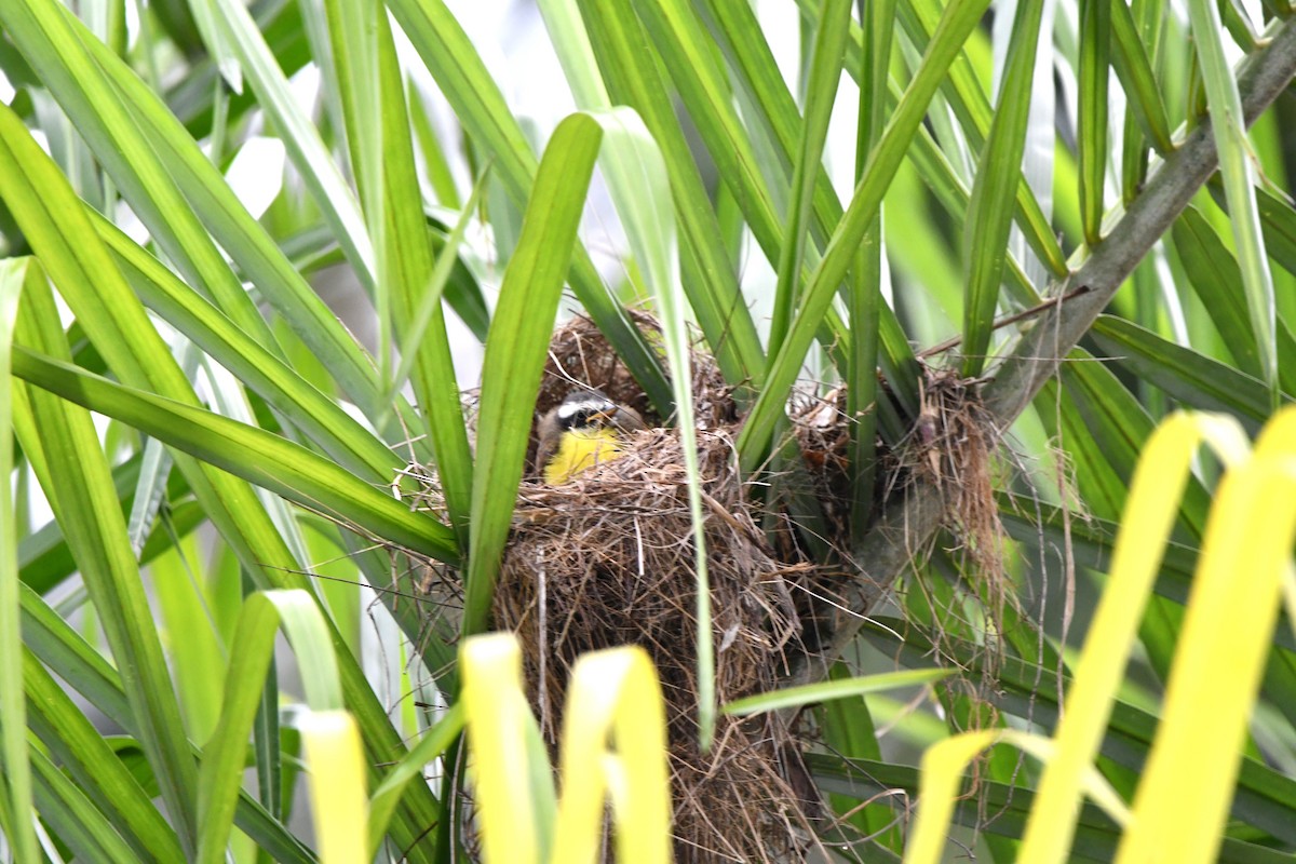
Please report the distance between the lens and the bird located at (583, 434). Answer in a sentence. The bird located at (583, 434) appears at a camera distance of 112.7 centimeters.
